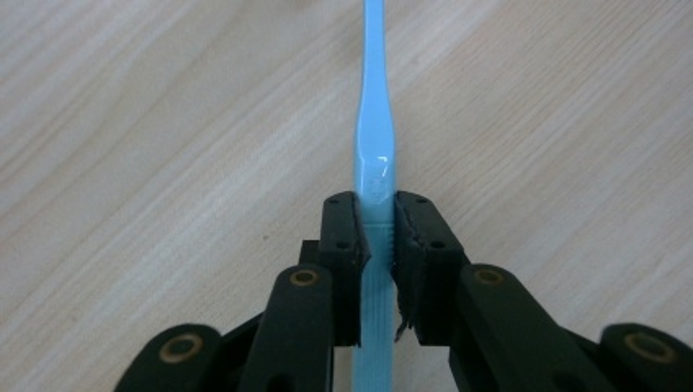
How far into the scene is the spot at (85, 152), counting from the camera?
13.1 cm
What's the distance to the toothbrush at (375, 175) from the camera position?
9.6 cm
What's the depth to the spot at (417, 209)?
9.1 cm
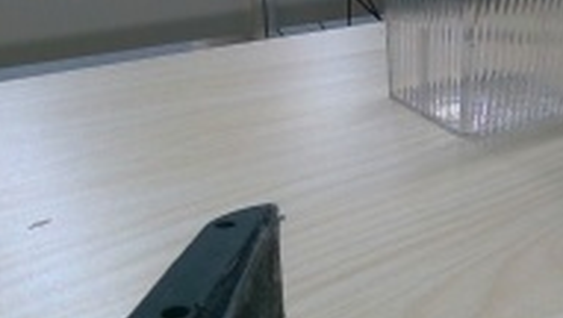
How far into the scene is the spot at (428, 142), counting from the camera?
32.8 cm
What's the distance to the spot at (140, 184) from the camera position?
30.4 cm
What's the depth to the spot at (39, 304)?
22.8 cm
